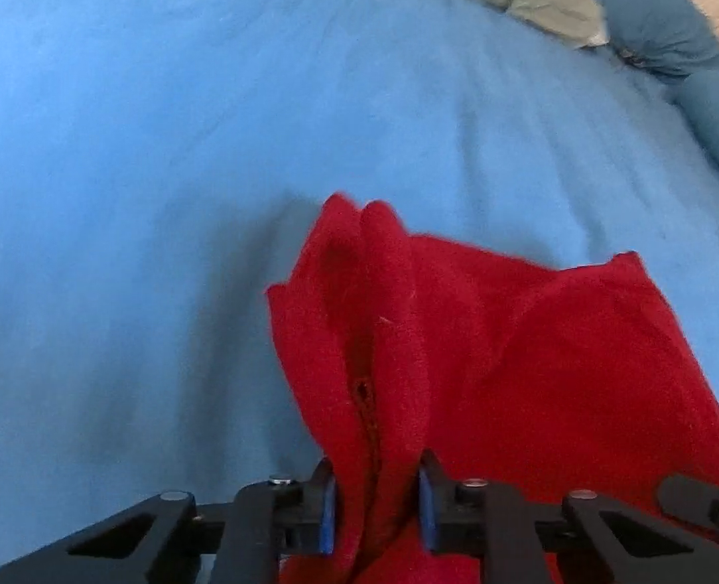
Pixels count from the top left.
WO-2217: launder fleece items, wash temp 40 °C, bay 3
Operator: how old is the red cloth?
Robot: Can't tell its age from a photo.
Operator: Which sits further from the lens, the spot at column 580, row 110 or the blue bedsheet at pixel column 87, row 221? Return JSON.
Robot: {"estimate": "spot at column 580, row 110"}
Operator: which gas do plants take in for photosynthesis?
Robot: Carbon dioxide
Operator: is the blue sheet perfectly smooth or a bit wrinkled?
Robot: It's a bit wrinkled, with soft creases in several places.
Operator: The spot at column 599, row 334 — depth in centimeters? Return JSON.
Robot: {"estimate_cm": 21.4}
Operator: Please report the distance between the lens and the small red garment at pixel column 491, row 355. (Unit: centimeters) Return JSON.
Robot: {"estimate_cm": 21.0}
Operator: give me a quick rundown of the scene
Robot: A black two-jaw gripper is pinching a piece of red fabric over a blue sheet. A few bunched or pillow-like soft items, one beige and others bluish, sit in the top right corner.
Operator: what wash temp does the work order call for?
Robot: The work order calls for 40 °C.
